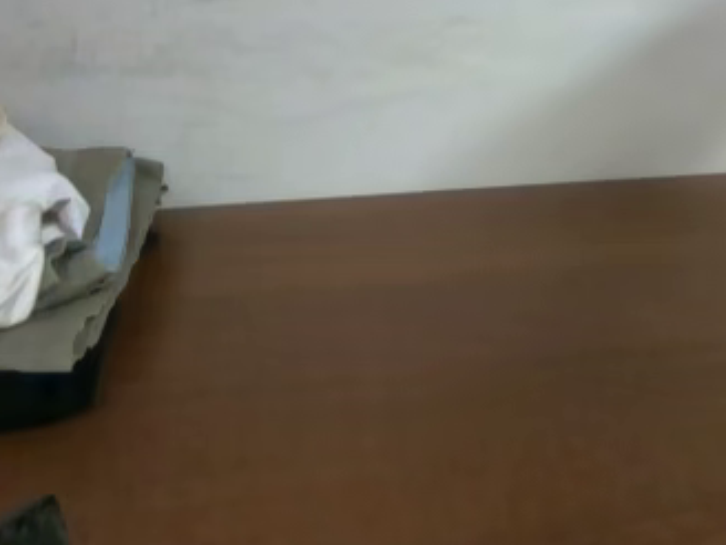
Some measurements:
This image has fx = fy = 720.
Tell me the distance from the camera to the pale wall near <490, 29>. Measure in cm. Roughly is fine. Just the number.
57
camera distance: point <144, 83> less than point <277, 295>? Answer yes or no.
no
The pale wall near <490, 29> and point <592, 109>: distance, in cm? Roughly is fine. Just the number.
12
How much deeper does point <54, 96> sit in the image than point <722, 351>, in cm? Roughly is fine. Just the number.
16
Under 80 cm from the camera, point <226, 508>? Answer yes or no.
yes
